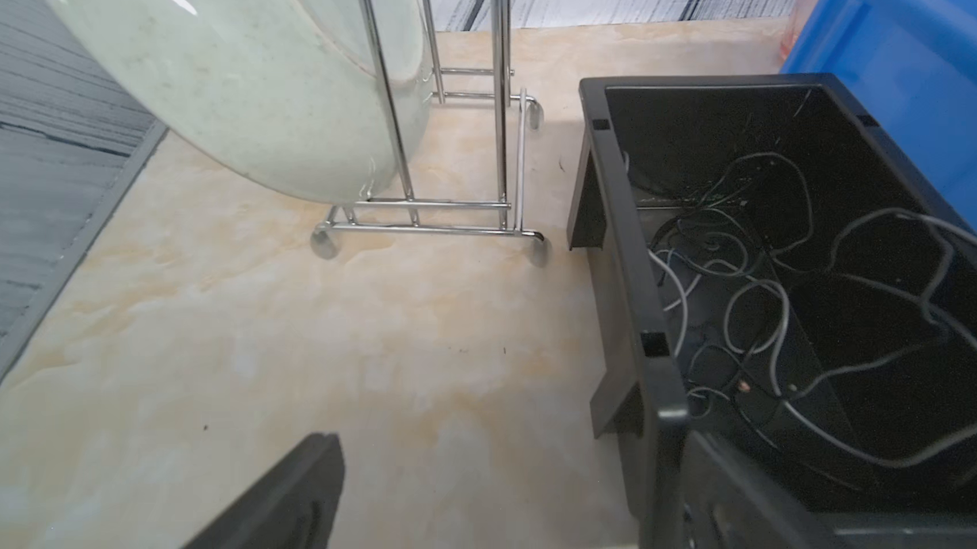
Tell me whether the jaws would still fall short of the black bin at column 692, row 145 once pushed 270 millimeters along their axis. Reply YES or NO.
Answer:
NO
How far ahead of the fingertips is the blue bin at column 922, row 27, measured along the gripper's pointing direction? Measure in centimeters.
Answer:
9.7
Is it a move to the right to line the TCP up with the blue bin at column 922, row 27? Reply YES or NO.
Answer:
YES
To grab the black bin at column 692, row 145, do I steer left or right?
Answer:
right
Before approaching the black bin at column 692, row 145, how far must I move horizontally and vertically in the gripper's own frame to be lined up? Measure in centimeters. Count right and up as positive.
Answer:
[9.5, 3.5]
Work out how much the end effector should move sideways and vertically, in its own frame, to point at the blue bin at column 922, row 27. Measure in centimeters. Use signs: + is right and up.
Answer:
[15.6, 8.5]
